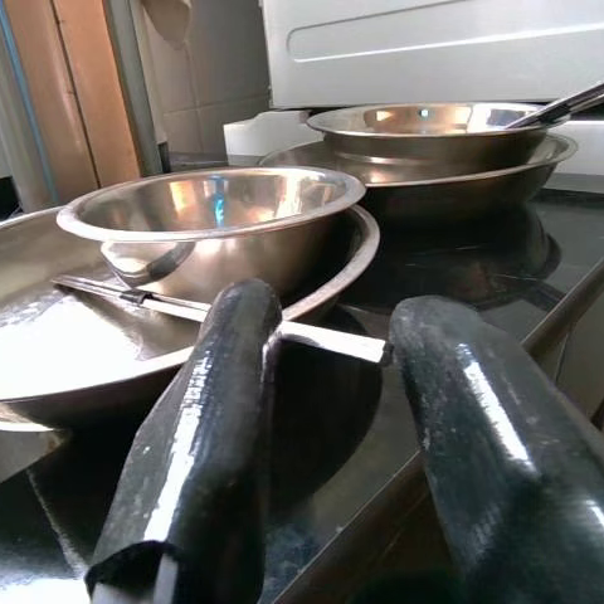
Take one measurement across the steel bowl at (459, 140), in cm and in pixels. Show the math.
Actual size ≈ 12.1 cm
Edge pixels: (325, 140), (541, 140)
Size in pixels = 541 − 325 = 216 px
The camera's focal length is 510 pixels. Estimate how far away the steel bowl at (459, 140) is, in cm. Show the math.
Distance from the camera = focal length × actual size / size in pixels = 510 × 12.1 / 216 = 28.6 cm
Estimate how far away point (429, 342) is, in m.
0.077
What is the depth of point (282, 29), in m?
0.555
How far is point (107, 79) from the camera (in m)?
0.360
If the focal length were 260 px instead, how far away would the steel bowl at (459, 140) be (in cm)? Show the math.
Distance from the camera = focal length × actual size / size in pixels = 260 × 12.1 / 216 = 14.6 cm
